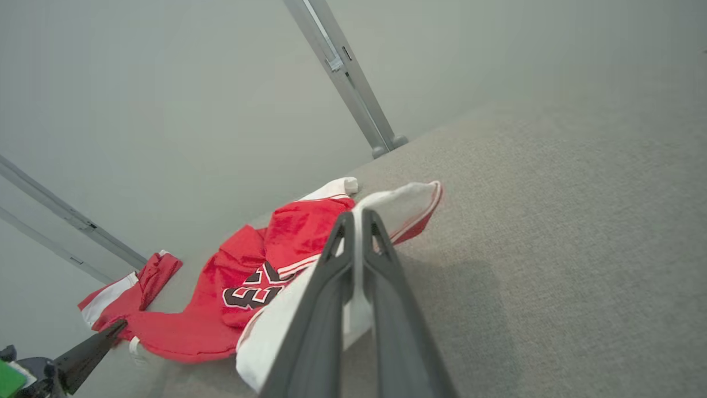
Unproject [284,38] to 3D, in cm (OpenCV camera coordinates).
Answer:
(-15.9, -37.1, 63.9)

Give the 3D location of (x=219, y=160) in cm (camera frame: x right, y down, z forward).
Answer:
(-39.2, -11.4, 81.4)

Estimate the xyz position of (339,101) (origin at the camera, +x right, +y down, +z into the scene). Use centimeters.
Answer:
(-3.6, -25.3, 72.7)

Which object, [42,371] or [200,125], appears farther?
[200,125]

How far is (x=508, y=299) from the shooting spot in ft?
0.69

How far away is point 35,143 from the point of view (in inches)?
29.83

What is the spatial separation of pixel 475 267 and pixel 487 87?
0.64 meters

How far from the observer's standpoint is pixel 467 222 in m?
0.28

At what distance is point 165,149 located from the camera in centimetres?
78.9

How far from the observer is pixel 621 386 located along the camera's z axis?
0.493ft

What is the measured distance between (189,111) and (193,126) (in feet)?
0.14

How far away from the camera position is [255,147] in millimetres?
795

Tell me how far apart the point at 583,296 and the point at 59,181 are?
1.27 m

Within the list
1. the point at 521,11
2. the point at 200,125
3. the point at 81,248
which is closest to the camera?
the point at 521,11

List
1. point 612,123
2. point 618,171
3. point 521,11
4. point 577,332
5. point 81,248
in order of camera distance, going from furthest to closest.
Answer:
point 81,248
point 521,11
point 612,123
point 618,171
point 577,332

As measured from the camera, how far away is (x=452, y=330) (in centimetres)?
21.3

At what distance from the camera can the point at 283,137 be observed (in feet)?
2.56

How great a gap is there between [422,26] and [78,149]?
1.00 metres

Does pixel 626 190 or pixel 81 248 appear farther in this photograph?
pixel 81 248

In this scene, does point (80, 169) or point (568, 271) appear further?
point (80, 169)

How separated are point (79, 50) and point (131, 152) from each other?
10.91 inches

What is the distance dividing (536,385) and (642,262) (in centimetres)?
10.9

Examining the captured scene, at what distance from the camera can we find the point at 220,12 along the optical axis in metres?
0.60
